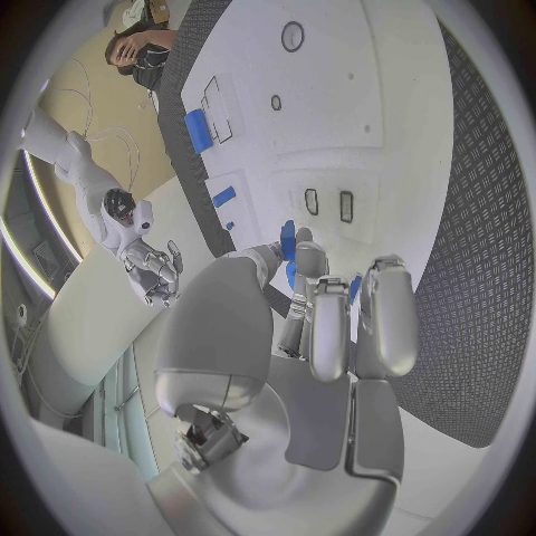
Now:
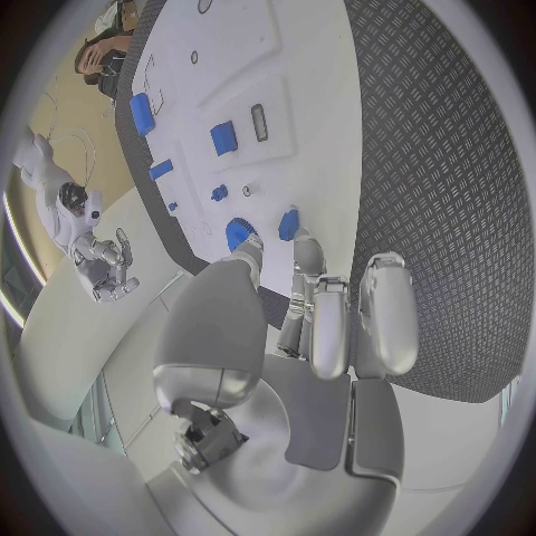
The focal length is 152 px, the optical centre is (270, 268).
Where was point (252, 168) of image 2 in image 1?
[330, 237]
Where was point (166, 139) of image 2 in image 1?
[227, 163]
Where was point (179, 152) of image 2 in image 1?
[243, 183]
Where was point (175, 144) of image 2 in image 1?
[239, 174]
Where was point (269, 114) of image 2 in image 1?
[358, 205]
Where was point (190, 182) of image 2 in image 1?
[254, 215]
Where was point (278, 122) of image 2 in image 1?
[365, 214]
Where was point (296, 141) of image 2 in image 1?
[377, 236]
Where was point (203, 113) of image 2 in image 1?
[281, 163]
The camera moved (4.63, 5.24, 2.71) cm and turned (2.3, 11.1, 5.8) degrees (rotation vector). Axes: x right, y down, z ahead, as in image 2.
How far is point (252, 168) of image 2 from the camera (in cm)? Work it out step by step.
Same point in image 1: (330, 237)
Lens distortion: too large to triangulate
Depth by eye ≈ 13.3 cm
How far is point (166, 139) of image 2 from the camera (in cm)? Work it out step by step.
Same point in image 1: (227, 163)
Lens distortion: too large to triangulate
Depth by eye ≈ 18.3 cm
